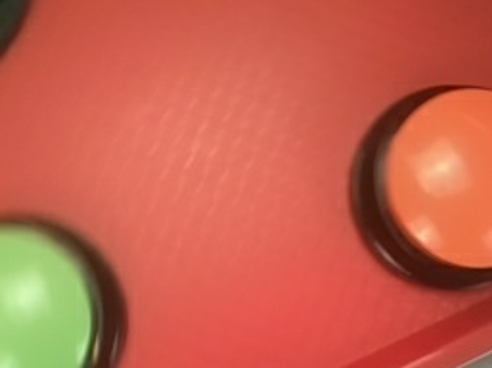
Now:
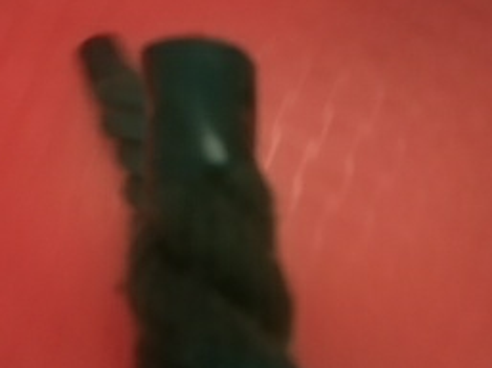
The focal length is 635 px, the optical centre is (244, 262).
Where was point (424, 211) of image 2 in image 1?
[87, 19]
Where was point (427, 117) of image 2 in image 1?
out of view
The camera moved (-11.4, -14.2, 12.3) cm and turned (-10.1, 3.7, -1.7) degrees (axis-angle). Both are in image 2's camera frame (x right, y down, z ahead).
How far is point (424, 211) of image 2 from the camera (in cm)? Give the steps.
Match in image 1: (87, 19)
Lens distortion: small
Without the rotation = (87, 19) rotated by (10.1, -3.7, 1.7) degrees = (36, -132)
Parallax in x = 36 − 424 = -388 px
Pixels from centre = 36 − 244 = -208 px
Depth = (focal length × move right − pixels from centre × move ahead) / parallax = (635 × (-11.4) − (-208) × 12.3) / (-388) = (-7239 − (-2558.4)) / (-388) = -4680.6 / (-388) = 12.1 cm
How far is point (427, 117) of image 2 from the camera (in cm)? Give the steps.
Match in image 1: out of view, so can't triangulate
Depth by eye ≈ 11.6 cm
